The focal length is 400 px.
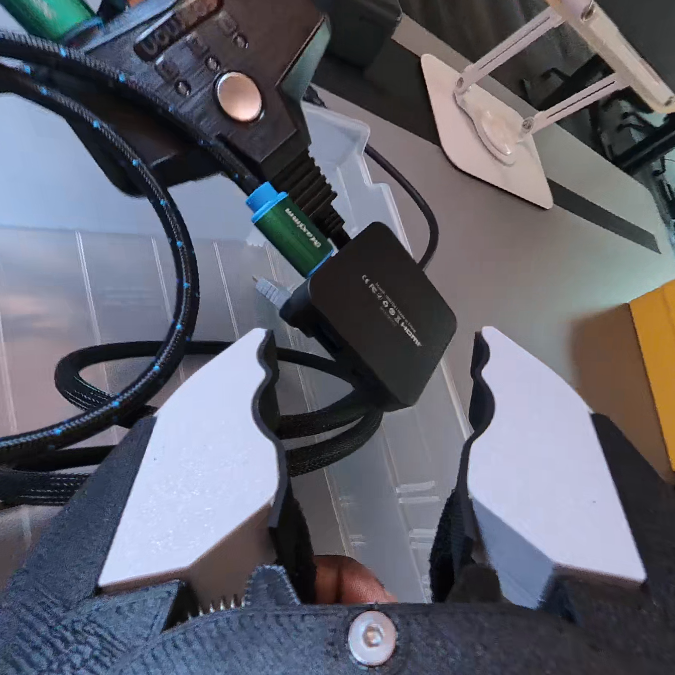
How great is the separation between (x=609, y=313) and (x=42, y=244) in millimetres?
639

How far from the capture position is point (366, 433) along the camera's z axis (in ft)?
0.51

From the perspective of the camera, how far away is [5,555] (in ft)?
0.56

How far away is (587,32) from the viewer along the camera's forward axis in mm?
358

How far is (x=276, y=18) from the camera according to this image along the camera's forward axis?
153mm

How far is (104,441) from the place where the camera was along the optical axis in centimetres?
19.1

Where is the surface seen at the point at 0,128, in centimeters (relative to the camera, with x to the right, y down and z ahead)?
(-16.5, -10.2, 23.0)

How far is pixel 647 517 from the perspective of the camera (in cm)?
6.0

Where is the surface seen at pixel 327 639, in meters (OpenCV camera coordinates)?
(-0.001, 0.037, 0.047)

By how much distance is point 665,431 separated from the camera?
1.679 ft

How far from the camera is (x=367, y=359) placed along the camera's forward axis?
0.14 m

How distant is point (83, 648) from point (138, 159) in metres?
0.13

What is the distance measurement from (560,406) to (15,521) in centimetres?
21.0

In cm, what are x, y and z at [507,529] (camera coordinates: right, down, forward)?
(2.8, 3.2, 6.1)

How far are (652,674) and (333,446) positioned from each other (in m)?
0.11

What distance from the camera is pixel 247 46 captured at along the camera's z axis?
0.15 metres
